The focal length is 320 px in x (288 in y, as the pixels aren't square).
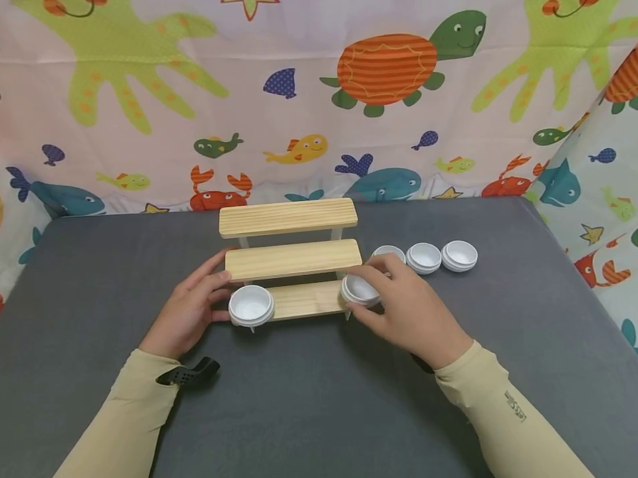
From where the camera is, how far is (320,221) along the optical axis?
46.9 centimetres

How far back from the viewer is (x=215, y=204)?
0.673 metres

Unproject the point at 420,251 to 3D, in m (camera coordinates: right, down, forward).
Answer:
(0.181, 0.025, 0.568)

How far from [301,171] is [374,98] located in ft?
0.637

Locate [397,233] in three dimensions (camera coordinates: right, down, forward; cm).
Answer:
(15.9, -1.3, 65.0)

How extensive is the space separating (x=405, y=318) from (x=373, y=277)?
0.217ft

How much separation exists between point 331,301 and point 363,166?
0.981 feet

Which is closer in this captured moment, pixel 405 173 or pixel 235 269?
pixel 235 269

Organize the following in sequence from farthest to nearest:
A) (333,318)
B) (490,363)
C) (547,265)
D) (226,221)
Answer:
(547,265) > (333,318) > (226,221) > (490,363)

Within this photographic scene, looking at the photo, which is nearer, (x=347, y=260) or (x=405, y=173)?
(x=347, y=260)

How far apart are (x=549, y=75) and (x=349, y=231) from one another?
0.433 meters

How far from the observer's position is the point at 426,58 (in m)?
0.461

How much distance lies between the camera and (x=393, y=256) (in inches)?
16.26

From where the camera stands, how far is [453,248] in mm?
568

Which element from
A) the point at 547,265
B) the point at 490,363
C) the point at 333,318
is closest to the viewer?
the point at 490,363

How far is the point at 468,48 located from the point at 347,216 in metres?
0.309

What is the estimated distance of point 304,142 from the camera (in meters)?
0.564

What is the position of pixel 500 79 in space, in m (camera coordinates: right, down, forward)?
(0.283, -0.277, 0.494)

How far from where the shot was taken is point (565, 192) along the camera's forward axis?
70.3 centimetres

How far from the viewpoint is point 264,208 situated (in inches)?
19.03

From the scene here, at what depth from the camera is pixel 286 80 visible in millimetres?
466

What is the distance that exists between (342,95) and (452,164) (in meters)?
0.281

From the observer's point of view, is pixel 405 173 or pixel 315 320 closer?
pixel 315 320
